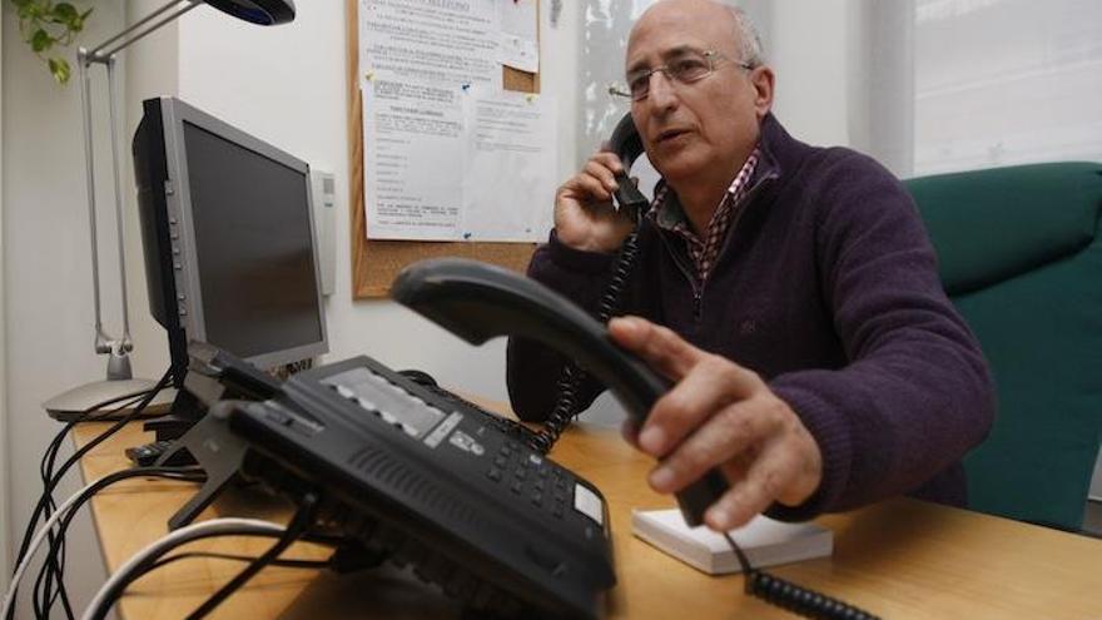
> Check which of the paper with heading text at (509, 167) and the computer monitor at (226, 238) is farther from the camera.
The paper with heading text.
> What's the depth of the white notice paper at (412, 159) in this frame? Report lengths in feet. Roughly is fine.
About 6 feet.
> From the image, estimate how long the paper with heading text at (509, 167) really is. Report lengths in feet. Roughly is fine.
About 1 foot.
